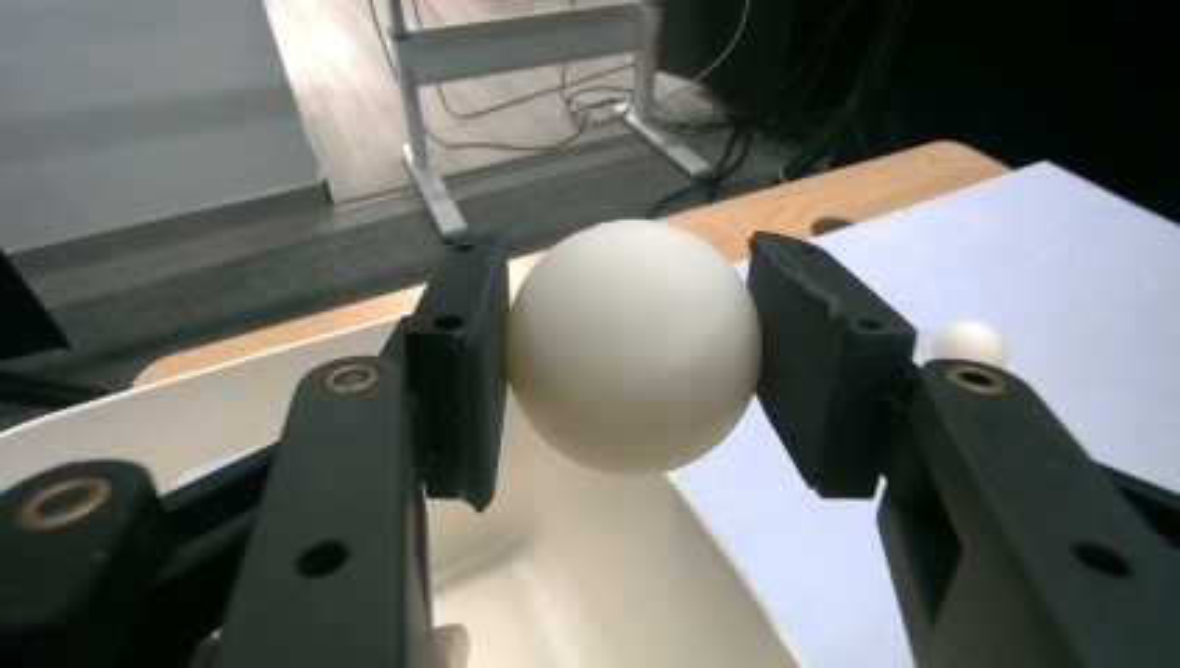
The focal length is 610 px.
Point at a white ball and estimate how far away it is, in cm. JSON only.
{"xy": [633, 321], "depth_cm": 10.3}
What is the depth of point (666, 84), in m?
2.27
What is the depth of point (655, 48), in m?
1.93
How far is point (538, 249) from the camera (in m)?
1.59
